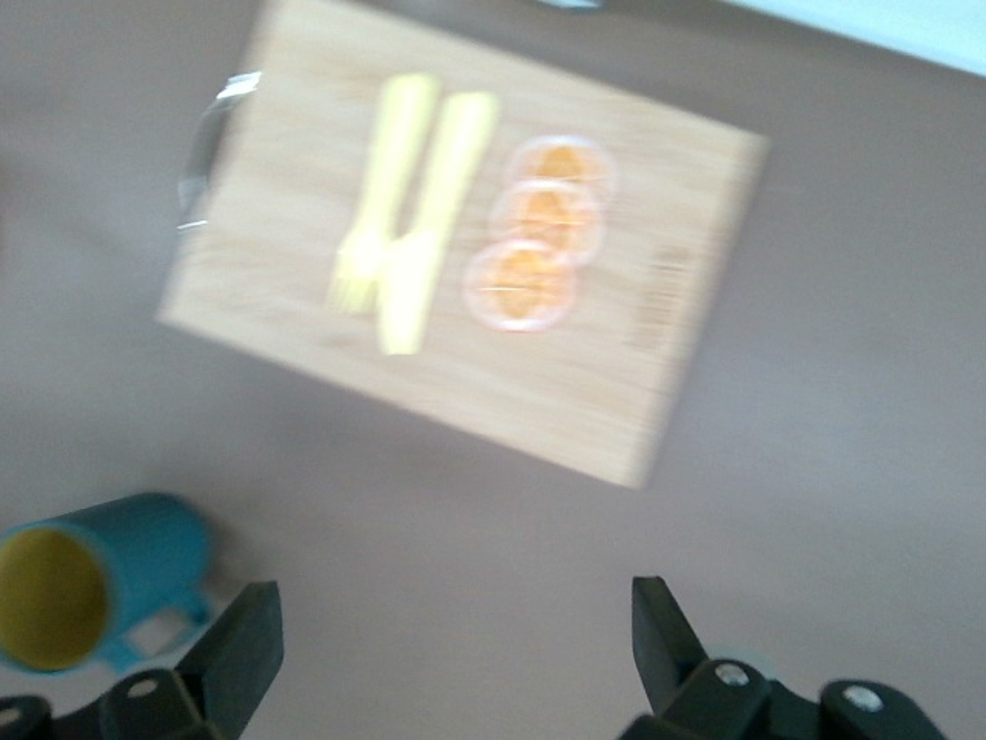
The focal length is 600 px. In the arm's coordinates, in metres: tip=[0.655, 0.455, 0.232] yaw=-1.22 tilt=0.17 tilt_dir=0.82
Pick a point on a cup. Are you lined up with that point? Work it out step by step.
Cup: pixel (87, 574)
Where the gripper would land: (505, 474)
Gap right in the picture ≈ -0.249 m
Gap up in the picture ≈ -0.052 m
Picture right, in the arm's axes = (cos(yaw), sin(yaw)) = (cos(-1.22), sin(-1.22)) = (0.344, -0.939)
Picture up, in the arm's axes = (-sin(yaw), cos(yaw)) = (0.939, 0.344)
Move = gap right × picture right + gap up × picture up = -0.249 × (0.344, -0.939) + (-0.052) × (0.939, 0.344) = (-0.134, 0.216) m
Goal = tip + move = (0.655, 0.455) + (-0.134, 0.216) = (0.521, 0.671) m
Length of the move = √((-0.134)² + 0.216²) = 0.254 m
Lined up (within 0.02 m)? 0.254 ≥ 0.02, so no
